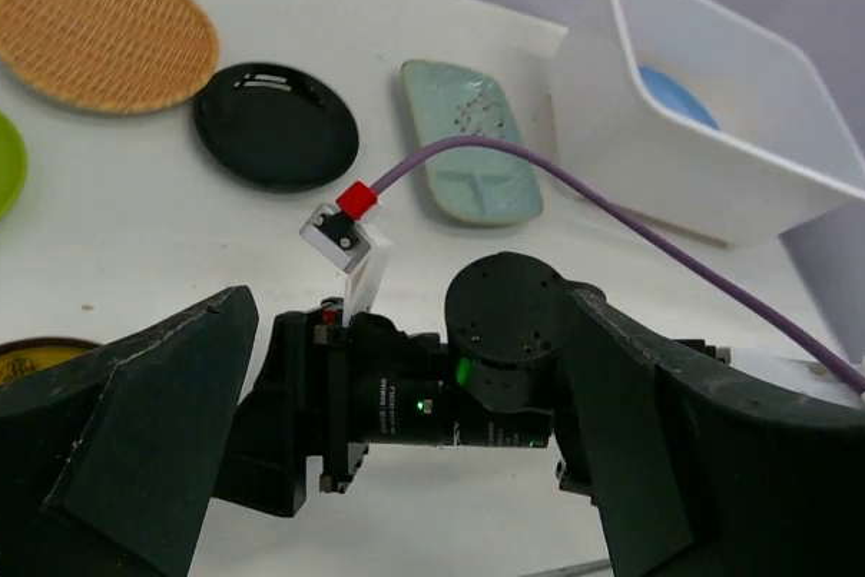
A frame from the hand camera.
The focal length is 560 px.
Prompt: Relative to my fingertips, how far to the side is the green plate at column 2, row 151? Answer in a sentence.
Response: Taken left-right from the claw, the green plate at column 2, row 151 is located 30.7 centimeters left.

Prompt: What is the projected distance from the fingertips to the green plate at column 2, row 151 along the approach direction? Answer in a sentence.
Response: The forward distance from the fingertips along the gripper's axis to the green plate at column 2, row 151 is 22.4 centimeters.

